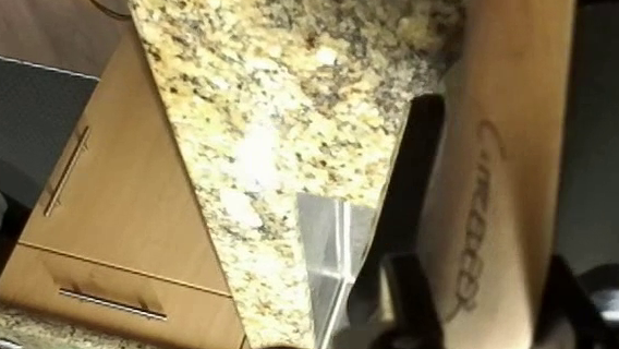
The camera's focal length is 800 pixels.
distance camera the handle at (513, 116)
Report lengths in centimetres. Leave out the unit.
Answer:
15.3
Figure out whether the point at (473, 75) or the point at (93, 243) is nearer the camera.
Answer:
point at (473, 75)
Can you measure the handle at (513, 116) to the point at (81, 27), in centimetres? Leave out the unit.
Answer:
209.8
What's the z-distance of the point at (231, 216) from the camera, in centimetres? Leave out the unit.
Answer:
74.2
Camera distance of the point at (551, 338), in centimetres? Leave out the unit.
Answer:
15.4
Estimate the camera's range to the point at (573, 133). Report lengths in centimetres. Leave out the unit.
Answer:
31.9
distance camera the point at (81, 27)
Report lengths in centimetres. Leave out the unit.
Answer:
212.1
